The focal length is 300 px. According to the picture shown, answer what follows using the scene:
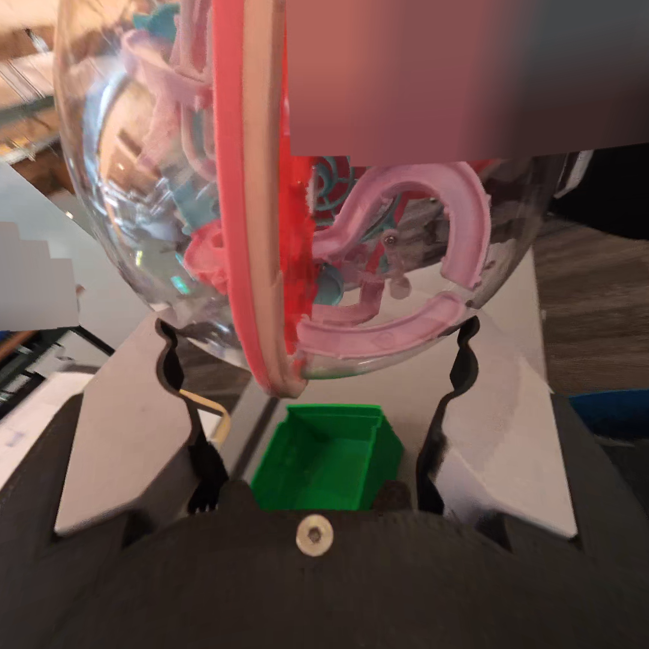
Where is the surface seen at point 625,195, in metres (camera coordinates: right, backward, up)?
(0.316, -0.328, 0.136)

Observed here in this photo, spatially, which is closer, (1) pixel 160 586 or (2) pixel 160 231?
(1) pixel 160 586

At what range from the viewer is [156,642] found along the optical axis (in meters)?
0.038

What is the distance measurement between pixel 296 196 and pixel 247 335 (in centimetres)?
3.4

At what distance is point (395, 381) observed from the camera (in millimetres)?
602

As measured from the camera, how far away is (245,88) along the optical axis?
0.170 feet

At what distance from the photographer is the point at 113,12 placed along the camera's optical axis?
64mm

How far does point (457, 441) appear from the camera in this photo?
0.226 feet

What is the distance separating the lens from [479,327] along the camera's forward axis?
0.354 ft

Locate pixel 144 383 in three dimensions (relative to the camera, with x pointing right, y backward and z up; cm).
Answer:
(-5.0, -8.2, -1.6)

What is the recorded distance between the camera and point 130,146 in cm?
7.0

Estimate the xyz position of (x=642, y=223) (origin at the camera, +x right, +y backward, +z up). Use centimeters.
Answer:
(35.7, -35.1, 11.4)

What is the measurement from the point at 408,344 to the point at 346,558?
63 mm

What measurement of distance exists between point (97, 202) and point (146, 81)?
35 millimetres

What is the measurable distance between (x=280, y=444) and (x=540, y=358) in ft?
1.474

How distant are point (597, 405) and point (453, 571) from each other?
102.9cm

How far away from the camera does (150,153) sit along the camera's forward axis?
0.069 metres

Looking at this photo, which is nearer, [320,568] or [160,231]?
[320,568]

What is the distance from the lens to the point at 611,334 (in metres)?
1.117

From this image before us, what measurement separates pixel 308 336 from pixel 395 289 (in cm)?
2.8

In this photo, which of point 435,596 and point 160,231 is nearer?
point 435,596
